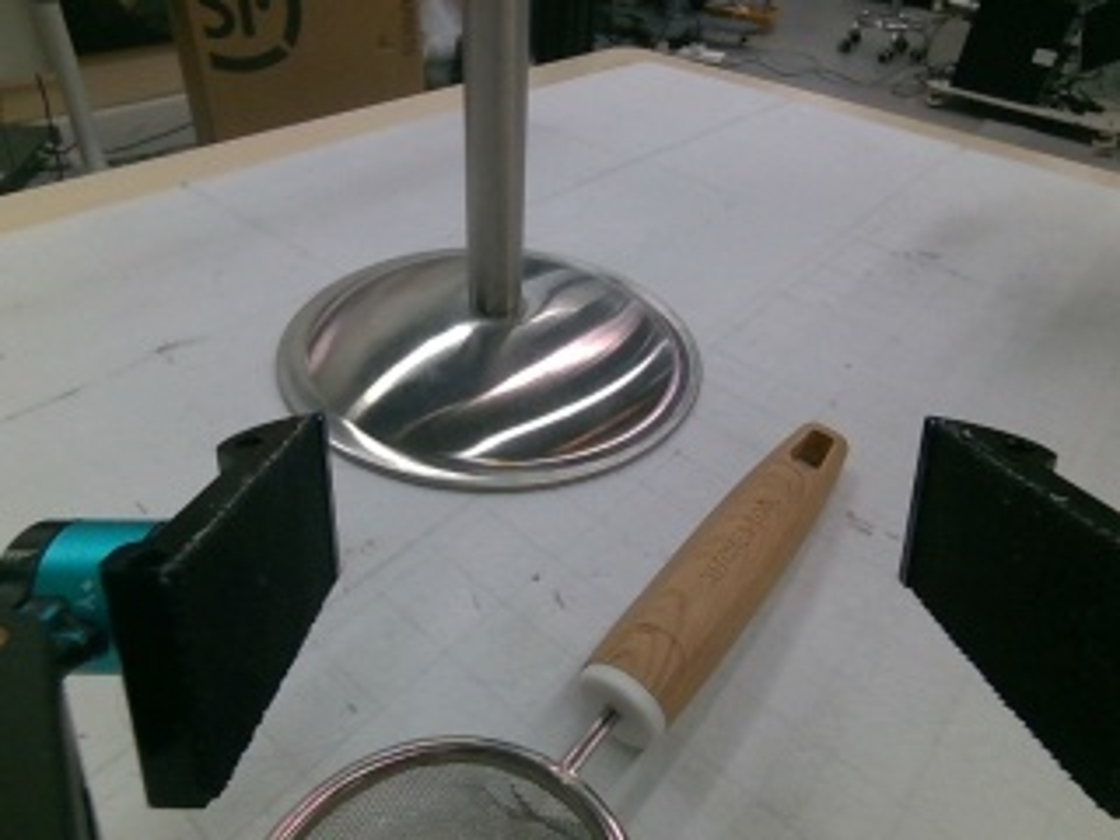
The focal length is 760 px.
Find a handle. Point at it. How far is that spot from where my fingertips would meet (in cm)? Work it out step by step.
Where the fingertips would meet: at (610, 470), depth ~ 11.4 cm
Handle: at (722, 568), depth ~ 17.8 cm
Ahead = object depth - fingertip depth = 17.8 - 11.4 = 6.4 cm
Right of the fingertips ~ 3.2 cm
Down from the fingertips ~ 2.7 cm
Total distance = sqrt(ahead**2 + right**2 + down**2) = sqrt(6.4**2 + 3.2**2 + 2.7**2) = 7.6 cm
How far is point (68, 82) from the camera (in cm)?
161.7
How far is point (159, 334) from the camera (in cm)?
27.1
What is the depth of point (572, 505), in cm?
21.9
